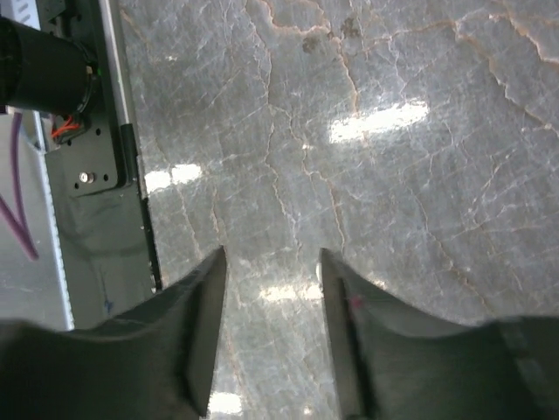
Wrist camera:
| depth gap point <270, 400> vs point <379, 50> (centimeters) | 5.2 |
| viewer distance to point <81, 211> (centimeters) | 32.0 |
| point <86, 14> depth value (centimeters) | 28.5 |
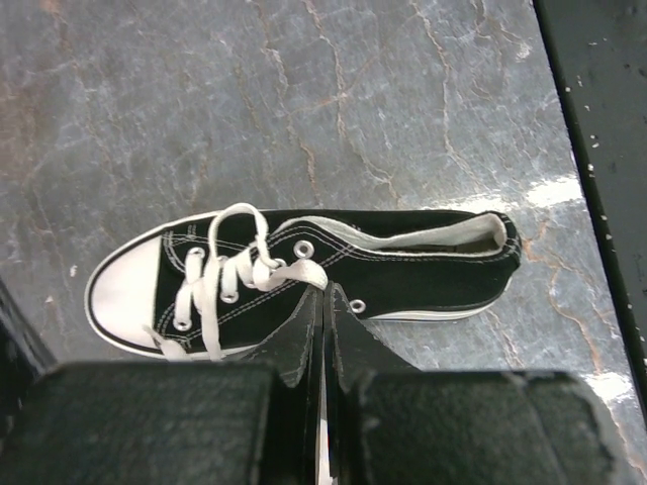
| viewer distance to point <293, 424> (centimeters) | 5.1 |
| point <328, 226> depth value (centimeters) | 20.0 |
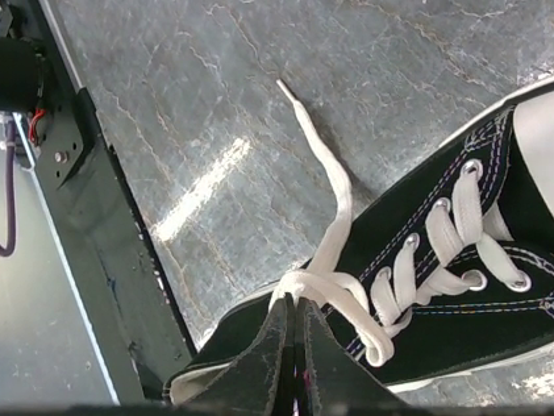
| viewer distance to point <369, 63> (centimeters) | 25.1 |
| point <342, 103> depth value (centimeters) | 26.3 |
